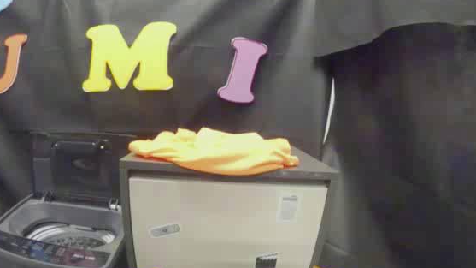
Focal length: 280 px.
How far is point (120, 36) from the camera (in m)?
0.872
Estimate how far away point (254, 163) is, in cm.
42.5
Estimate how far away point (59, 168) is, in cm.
67.3
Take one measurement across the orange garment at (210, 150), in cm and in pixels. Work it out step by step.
Real span ≈ 30.1 cm
Opposite edges: (129, 143), (298, 159)
Span in pixels = √((298 - 129)² + (159 - 143)²) = 170 px
